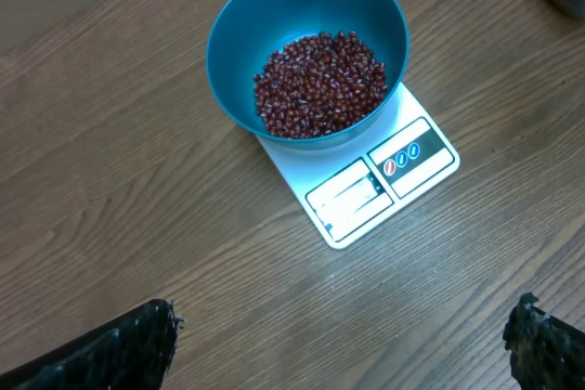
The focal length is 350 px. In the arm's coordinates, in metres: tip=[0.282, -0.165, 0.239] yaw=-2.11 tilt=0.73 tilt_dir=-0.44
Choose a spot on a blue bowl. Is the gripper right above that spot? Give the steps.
Blue bowl: at (259, 25)
Going straight down, the gripper lands at: (366, 301)
Offset right in the picture ≈ -0.098 m
Offset up in the picture ≈ 0.252 m
Picture right, in the arm's axes = (cos(yaw), sin(yaw)) = (cos(-2.11), sin(-2.11)) = (-0.513, -0.858)
Picture up, in the arm's axes = (-sin(yaw), cos(yaw)) = (0.858, -0.513)
Move = offset right · picture right + offset up · picture up = -0.098 · (-0.513, -0.858) + 0.252 · (0.858, -0.513) = (0.266, -0.045) m
Target = tip + move = (0.282, -0.165) + (0.266, -0.045) = (0.548, -0.210) m
Length of the move = √(0.266² + (-0.045)²) = 0.270 m
Lined up (within 0.02 m)? 0.270 ≥ 0.02, so no
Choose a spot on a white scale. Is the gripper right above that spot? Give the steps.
White scale: at (355, 180)
Going straight down, the gripper lands at: (366, 301)
Offset right in the picture ≈ -0.009 m
Offset up in the picture ≈ 0.112 m
Picture right, in the arm's axes = (cos(yaw), sin(yaw)) = (cos(-2.11), sin(-2.11)) = (-0.513, -0.858)
Picture up, in the arm's axes = (-sin(yaw), cos(yaw)) = (0.858, -0.513)
Move = offset right · picture right + offset up · picture up = -0.009 · (-0.513, -0.858) + 0.112 · (0.858, -0.513) = (0.101, -0.050) m
Target = tip + move = (0.282, -0.165) + (0.101, -0.050) = (0.383, -0.215) m
Length of the move = √(0.101² + (-0.050)²) = 0.113 m
Lined up (within 0.02 m)? 0.113 ≥ 0.02, so no
